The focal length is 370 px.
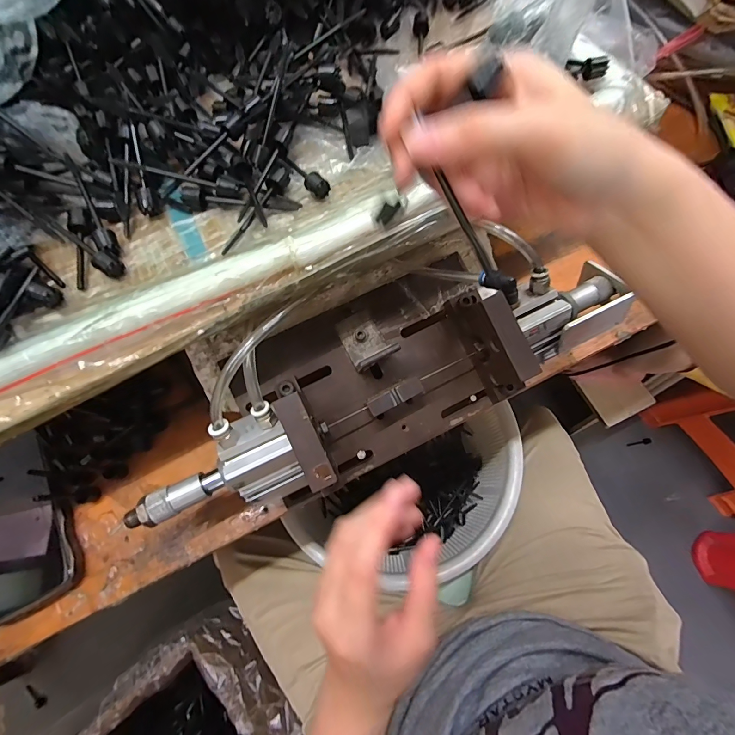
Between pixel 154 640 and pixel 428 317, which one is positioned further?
pixel 154 640

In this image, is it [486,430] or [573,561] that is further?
[486,430]

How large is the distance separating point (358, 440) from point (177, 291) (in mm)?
189

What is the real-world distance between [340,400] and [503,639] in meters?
0.282

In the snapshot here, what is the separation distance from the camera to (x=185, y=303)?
0.244 m

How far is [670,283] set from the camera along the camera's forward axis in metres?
0.205

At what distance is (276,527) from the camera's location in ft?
1.628

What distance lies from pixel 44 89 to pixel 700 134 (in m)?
0.739

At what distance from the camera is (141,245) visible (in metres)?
0.277

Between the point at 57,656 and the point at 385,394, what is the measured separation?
118.6 cm

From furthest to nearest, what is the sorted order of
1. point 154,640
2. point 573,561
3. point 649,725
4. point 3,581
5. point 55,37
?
point 154,640
point 573,561
point 3,581
point 55,37
point 649,725

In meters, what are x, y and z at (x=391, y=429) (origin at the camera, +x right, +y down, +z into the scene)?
(0.022, 0.057, 0.340)

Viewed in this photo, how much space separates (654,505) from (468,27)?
118.4 cm

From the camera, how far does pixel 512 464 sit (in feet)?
1.714

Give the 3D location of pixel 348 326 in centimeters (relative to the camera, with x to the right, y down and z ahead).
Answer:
(-1.7, -3.7, 33.7)

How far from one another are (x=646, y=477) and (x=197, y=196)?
4.121 feet

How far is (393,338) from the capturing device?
13.66 inches

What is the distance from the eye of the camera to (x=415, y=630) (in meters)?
0.208

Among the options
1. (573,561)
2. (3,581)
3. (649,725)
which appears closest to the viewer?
(649,725)

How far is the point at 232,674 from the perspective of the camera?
514mm

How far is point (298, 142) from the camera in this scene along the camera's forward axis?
0.307 meters

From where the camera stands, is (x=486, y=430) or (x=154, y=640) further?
(x=154, y=640)

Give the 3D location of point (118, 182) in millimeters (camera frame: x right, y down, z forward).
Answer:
(-185, -137, 276)
